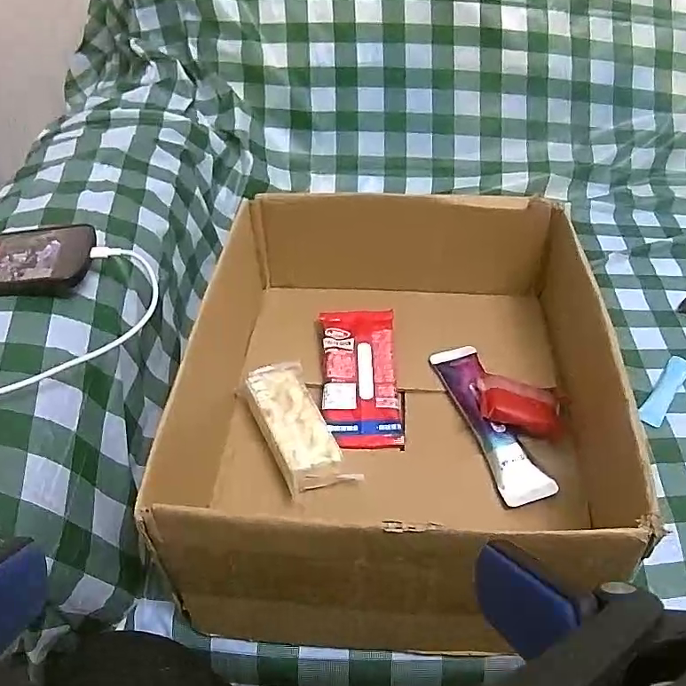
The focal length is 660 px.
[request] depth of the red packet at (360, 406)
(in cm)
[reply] Roughly 49.2 cm from the viewpoint.
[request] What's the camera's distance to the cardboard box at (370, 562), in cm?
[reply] Roughly 32.7 cm.
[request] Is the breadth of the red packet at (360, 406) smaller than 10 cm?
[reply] Yes
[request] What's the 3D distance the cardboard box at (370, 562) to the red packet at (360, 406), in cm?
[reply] approx 18.2 cm
